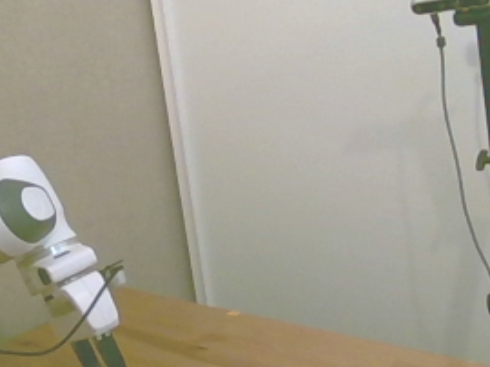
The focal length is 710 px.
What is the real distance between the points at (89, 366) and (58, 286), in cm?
16.0
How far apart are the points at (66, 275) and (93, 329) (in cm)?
7.4
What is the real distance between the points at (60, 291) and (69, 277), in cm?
2.3
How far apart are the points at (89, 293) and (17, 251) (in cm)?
9.9
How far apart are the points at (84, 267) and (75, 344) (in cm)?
16.0
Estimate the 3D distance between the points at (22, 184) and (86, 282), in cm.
14.0
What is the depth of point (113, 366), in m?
0.90
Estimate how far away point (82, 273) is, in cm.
88.3
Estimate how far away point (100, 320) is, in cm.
85.8
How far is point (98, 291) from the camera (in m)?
0.87
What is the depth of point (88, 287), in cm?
86.5
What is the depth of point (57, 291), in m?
0.89
